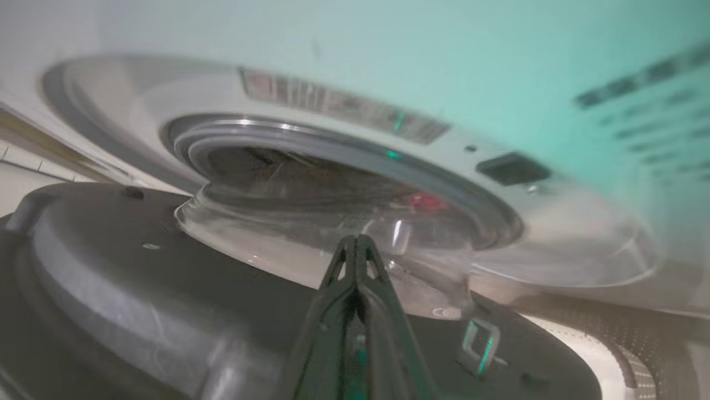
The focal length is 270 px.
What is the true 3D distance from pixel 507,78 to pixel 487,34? The distance is about 1.4 cm.
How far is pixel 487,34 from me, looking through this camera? Looks like 6.1 cm.
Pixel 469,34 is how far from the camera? Somewhere near 6.3 cm.
